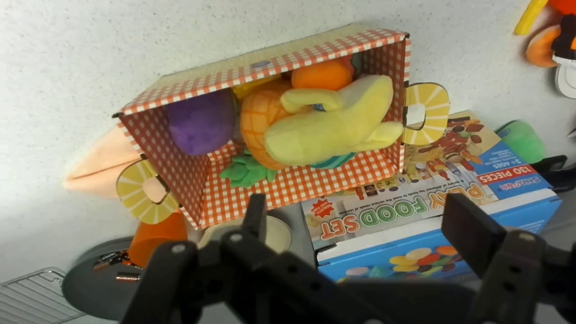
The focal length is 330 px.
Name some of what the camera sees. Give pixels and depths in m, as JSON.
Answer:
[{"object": "orange plush pineapple", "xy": [258, 119], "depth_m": 0.328}, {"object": "peach cloth", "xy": [104, 164], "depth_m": 0.430}, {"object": "purple plush fruit", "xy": [202, 121], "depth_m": 0.331}, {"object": "orange plush fruit", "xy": [321, 76], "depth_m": 0.305}, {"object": "dark gray plate", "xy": [105, 299], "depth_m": 0.615}, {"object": "orange cup", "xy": [157, 236], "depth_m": 0.455}]

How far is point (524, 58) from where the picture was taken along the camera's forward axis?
0.44 metres

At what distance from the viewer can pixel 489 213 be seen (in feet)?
1.19

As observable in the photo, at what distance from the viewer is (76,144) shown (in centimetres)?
41.1

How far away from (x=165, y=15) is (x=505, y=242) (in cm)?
34.1

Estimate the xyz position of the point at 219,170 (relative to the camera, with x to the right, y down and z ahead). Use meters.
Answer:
(-0.095, 0.011, 0.453)

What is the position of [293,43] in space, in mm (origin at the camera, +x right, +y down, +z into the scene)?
(5, -129, 356)

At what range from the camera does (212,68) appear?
34.4 centimetres

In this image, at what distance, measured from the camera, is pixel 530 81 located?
0.47 metres

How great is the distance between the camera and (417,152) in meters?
0.44

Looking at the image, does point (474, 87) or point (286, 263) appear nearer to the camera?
point (286, 263)

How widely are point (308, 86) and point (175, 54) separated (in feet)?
0.51

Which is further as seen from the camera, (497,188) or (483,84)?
(483,84)

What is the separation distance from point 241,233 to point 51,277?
637 millimetres

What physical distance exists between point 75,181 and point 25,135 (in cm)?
7.9

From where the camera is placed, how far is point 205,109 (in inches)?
12.98

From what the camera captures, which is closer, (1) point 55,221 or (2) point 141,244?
(2) point 141,244

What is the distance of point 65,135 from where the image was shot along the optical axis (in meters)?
0.40
